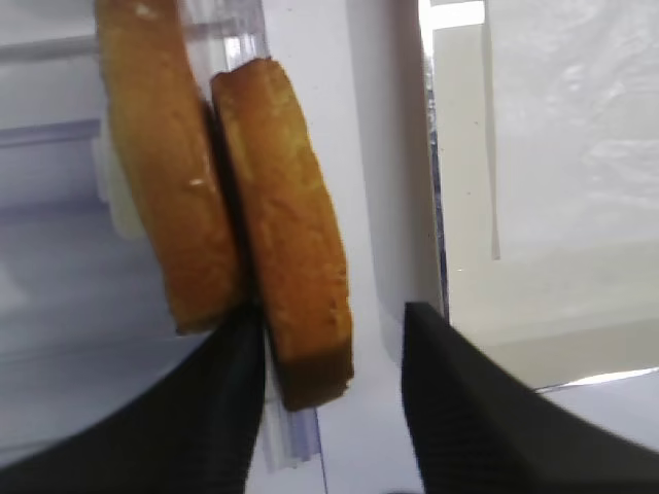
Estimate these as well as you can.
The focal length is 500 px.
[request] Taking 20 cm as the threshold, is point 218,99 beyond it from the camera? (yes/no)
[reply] no
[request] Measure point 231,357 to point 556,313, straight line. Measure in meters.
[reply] 0.182 m
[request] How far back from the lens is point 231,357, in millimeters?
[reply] 91 mm
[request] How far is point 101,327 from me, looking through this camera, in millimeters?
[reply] 205 mm
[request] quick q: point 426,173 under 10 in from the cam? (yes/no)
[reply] yes
